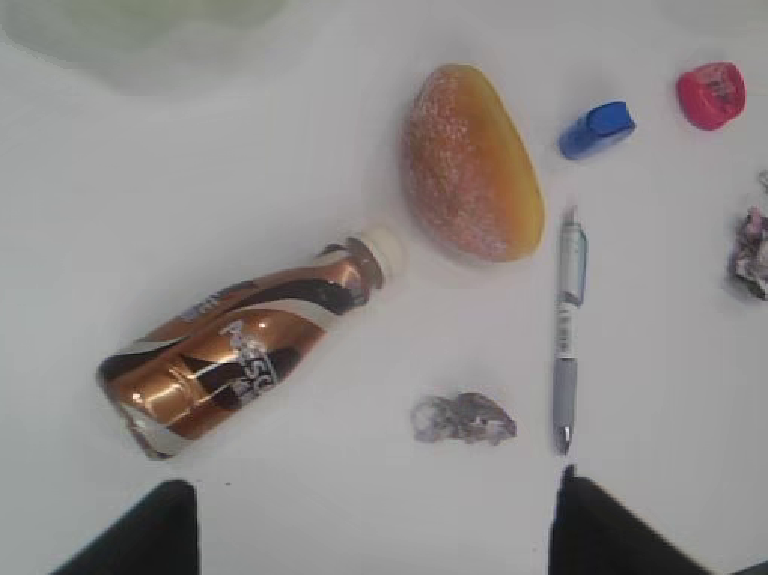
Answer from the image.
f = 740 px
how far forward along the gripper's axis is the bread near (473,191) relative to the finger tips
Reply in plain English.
Ignoring sideways offset, the bread near (473,191) is ahead of the fingertips along the gripper's axis by 28.5 cm.
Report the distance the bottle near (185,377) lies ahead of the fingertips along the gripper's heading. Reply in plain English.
The along-axis distance from the fingertips to the bottle near (185,377) works out to 21.1 cm.
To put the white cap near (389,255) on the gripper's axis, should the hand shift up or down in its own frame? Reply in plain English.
To aim directly at the white cap near (389,255), the end effector must shift, in its own frame, down.
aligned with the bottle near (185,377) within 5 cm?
no
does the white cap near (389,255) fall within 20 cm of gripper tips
no
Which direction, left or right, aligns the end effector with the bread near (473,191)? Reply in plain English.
The lateral correction needed for the bread near (473,191) is to the right.
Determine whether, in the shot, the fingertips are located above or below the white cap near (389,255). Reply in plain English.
The fingertips appear below the white cap near (389,255) in the shot.
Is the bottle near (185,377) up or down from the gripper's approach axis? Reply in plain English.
For pointing at the bottle near (185,377), the required vertical shift in the end effector's frame is down.
